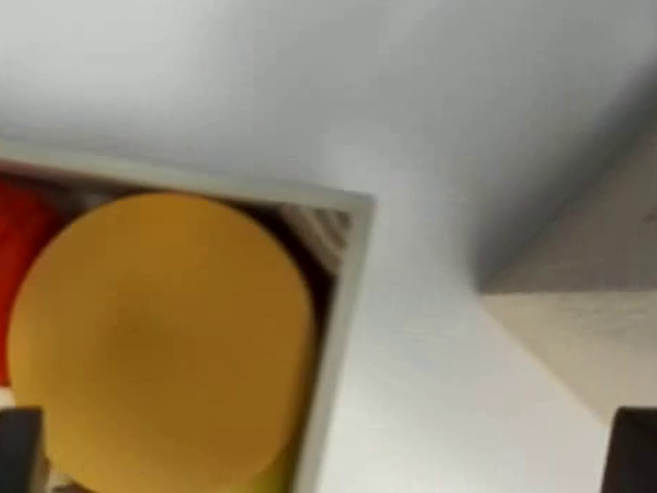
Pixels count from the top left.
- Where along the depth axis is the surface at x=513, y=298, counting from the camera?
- 10.7 in.
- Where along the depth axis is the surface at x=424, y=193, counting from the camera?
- 11.7 in.
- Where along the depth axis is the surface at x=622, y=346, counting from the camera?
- 8.9 in.
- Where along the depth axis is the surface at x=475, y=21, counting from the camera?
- 11.9 in.
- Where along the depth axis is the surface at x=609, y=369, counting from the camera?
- 9.8 in.
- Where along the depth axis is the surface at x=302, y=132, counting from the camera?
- 11.6 in.
